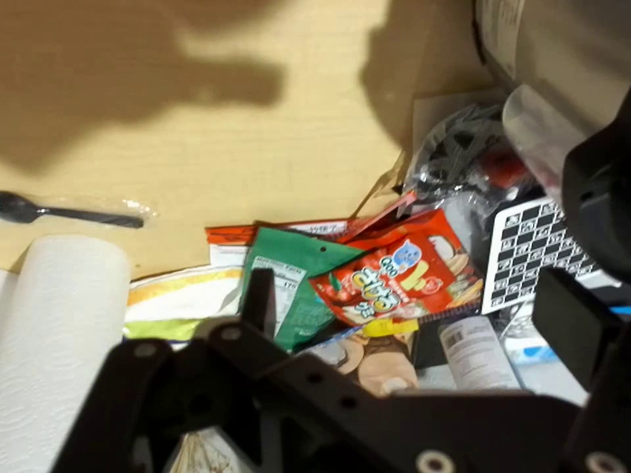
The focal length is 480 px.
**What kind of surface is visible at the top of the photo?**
A light wood-coloured surface

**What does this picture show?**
A robot gripper is over a light wooden surface with colourful snack packets, a white paper roll, a black spoon and other clutter.

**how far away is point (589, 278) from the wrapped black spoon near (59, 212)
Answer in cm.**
58.2

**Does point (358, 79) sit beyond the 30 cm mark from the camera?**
Yes.

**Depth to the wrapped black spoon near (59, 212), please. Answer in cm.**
46.1

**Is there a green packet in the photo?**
Yes, there is.

